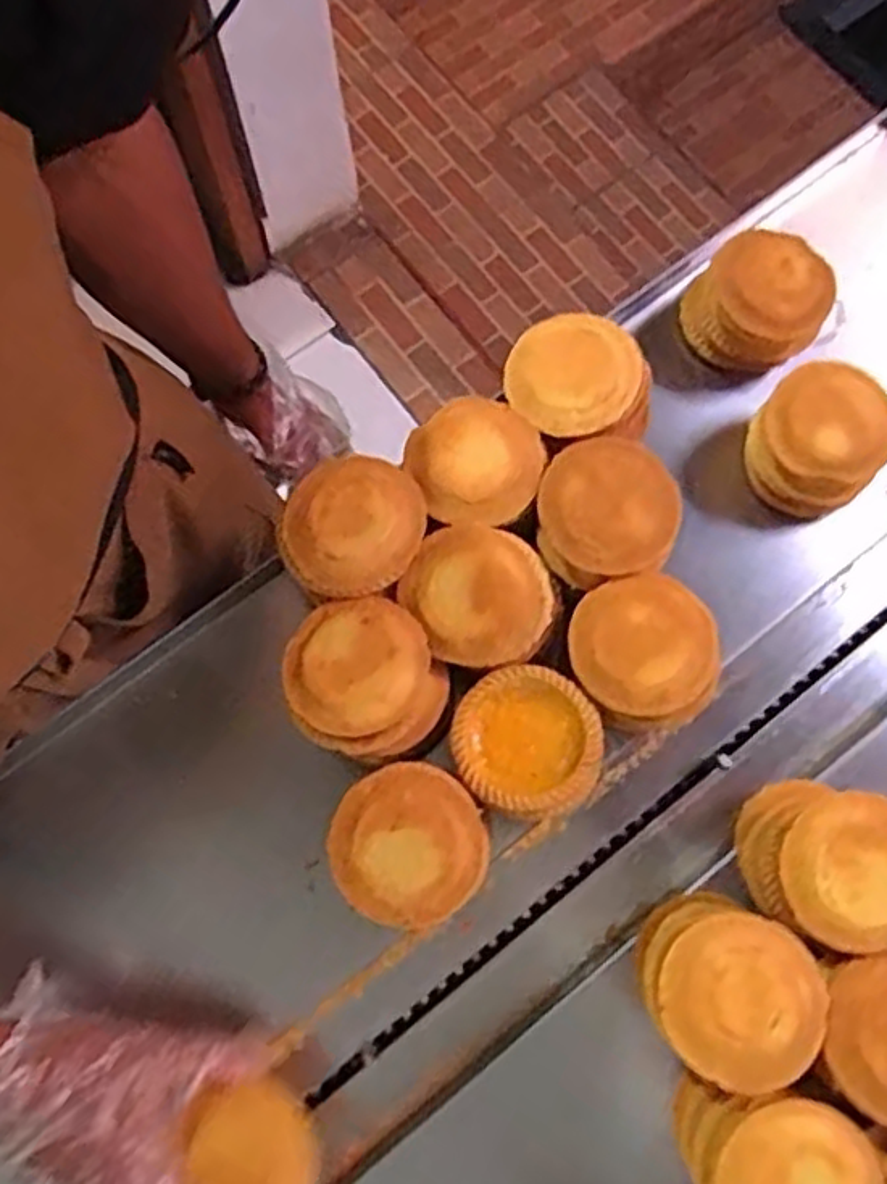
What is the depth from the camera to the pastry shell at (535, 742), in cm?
45.7
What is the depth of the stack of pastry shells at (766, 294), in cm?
55.6
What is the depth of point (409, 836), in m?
0.430
